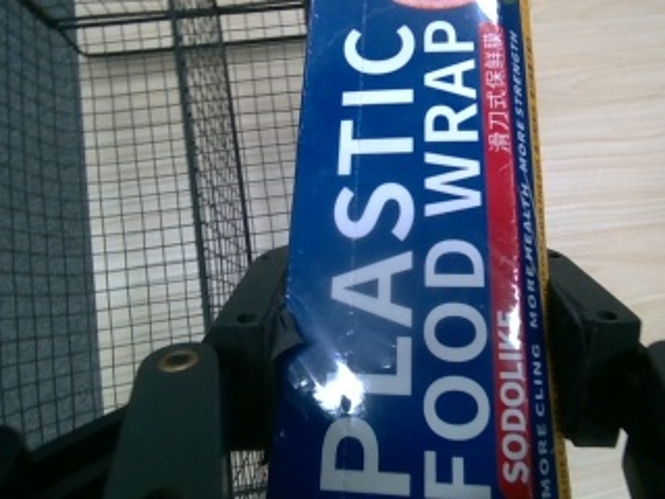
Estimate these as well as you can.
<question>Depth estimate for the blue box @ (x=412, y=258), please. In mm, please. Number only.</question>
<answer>82</answer>
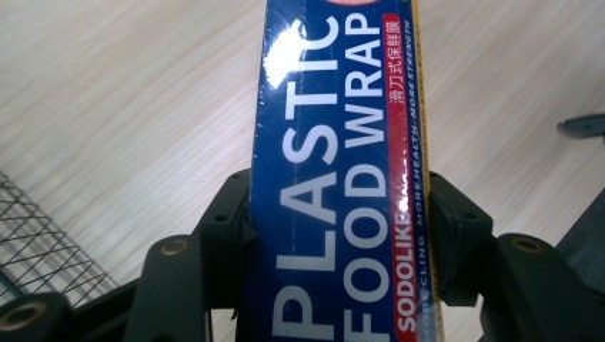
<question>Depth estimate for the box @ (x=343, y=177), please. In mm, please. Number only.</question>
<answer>83</answer>
